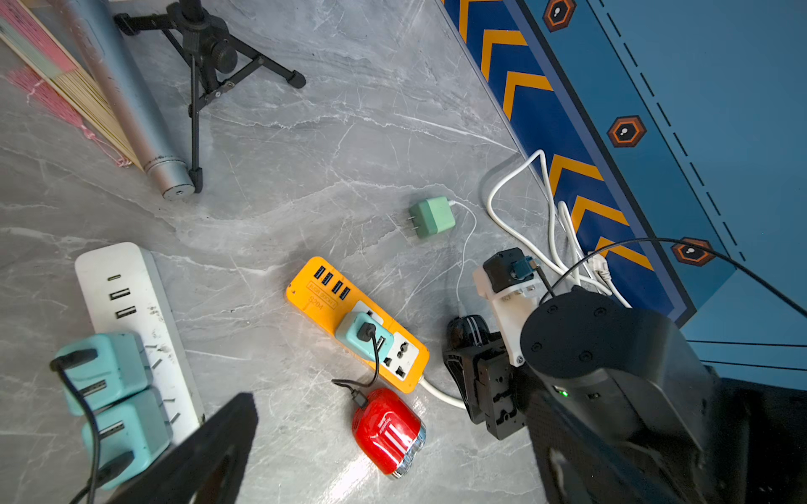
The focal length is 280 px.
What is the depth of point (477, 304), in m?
0.380
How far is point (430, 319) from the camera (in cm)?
34.7
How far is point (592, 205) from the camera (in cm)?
51.1
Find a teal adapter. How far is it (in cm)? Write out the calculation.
Position in the image: (116, 375)
Edges: (93, 335), (120, 399)
Apparent span = √((120 − 93)² + (399 − 335)²) = 69 px
Real span ≈ 4.0 cm
Distance from the camera = focal length × real span ÷ apparent span = 280 × 4.0 ÷ 69 = 16.2 cm
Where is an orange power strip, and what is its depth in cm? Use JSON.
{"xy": [320, 291], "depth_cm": 27.2}
